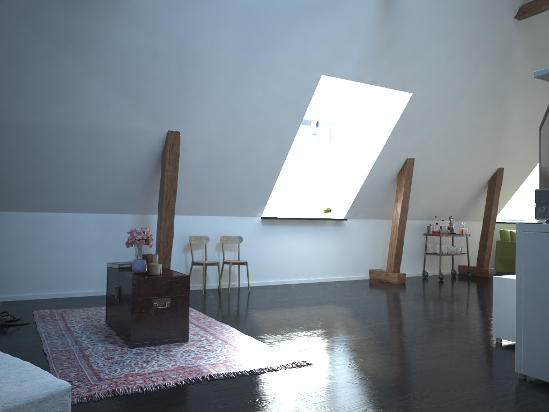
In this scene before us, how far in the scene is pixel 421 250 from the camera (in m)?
8.16

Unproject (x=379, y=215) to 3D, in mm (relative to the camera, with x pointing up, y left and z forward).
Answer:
(-159, -1693, 7641)

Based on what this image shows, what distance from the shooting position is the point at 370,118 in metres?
6.86

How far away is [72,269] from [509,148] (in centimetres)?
679

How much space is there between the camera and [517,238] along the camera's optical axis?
285 cm

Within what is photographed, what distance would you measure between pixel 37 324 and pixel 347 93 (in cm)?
443

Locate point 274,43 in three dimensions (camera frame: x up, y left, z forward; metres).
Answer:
(1.70, 0.00, 4.97)

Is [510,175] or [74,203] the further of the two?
[510,175]

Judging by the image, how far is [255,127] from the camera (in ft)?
18.3

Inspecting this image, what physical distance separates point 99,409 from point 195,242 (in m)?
3.77

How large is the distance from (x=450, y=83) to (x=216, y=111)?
3209mm

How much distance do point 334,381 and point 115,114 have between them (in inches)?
136

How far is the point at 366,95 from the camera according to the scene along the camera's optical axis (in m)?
6.32

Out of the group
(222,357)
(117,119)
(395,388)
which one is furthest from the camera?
(117,119)

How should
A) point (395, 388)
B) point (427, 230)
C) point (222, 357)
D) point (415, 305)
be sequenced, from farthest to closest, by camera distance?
point (427, 230), point (415, 305), point (222, 357), point (395, 388)

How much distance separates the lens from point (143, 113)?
493 centimetres

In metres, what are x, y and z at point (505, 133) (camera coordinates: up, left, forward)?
(1.13, -3.63, 7.47)

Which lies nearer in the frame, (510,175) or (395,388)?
(395,388)

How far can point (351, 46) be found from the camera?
5.35 m

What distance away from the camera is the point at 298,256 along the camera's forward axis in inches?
272

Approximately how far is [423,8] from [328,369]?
14.0 ft

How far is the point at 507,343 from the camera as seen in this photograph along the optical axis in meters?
3.65

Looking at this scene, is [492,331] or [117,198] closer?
[492,331]
